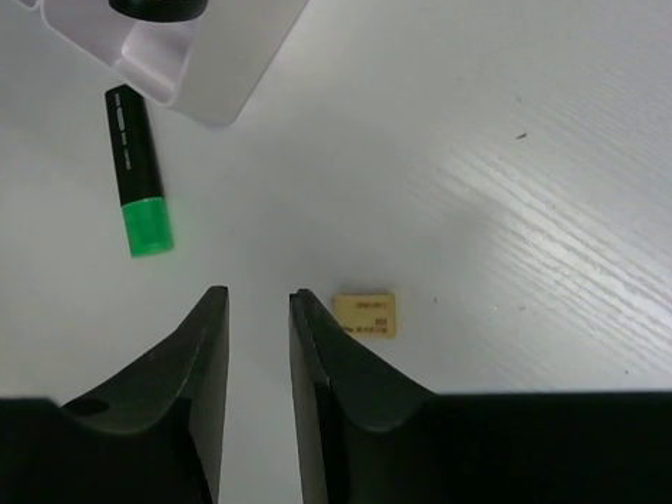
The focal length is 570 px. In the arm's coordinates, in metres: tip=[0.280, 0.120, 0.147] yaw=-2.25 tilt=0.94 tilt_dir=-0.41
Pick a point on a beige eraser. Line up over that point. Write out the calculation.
Beige eraser: pixel (364, 314)
Going straight down, the gripper lands at: (365, 269)
Offset right in the picture ≈ 0.001 m
Offset up in the picture ≈ -0.022 m
Picture right, in the arm's axes = (cos(yaw), sin(yaw)) = (cos(-2.25), sin(-2.25)) = (-0.628, -0.778)
Picture up, in the arm's axes = (-sin(yaw), cos(yaw)) = (0.778, -0.628)
Move = offset right * picture right + offset up * picture up = 0.001 * (-0.628, -0.778) + (-0.022) * (0.778, -0.628) = (-0.018, 0.013) m
Goal = tip + move = (0.280, 0.120) + (-0.018, 0.013) = (0.262, 0.133) m
Distance to move = sqrt((-0.018)^2 + 0.013^2) = 0.022 m
Lined up to begin with (within 0.02 m)? 0.022 >= 0.02, so no
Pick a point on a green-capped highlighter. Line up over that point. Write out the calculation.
Green-capped highlighter: pixel (141, 195)
Going straight down, the gripper lands at: (365, 269)
Offset right in the picture ≈ -0.128 m
Offset up in the picture ≈ 0.043 m
Picture right, in the arm's axes = (cos(yaw), sin(yaw)) = (cos(-2.25), sin(-2.25)) = (-0.628, -0.778)
Picture up, in the arm's axes = (-sin(yaw), cos(yaw)) = (0.778, -0.628)
Move = offset right * picture right + offset up * picture up = -0.128 * (-0.628, -0.778) + 0.043 * (0.778, -0.628) = (0.114, 0.073) m
Goal = tip + move = (0.280, 0.120) + (0.114, 0.073) = (0.394, 0.193) m
Distance to move = sqrt(0.114^2 + 0.073^2) = 0.135 m
Lined up to begin with (within 0.02 m)? 0.135 >= 0.02, so no
